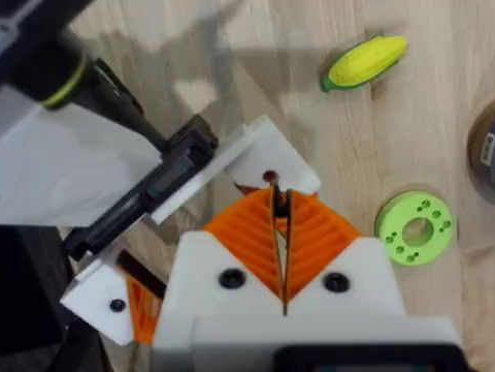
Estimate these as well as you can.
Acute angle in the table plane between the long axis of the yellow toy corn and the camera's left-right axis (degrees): 27 degrees
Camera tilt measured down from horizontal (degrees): 72 degrees
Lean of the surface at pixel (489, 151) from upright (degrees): 7 degrees
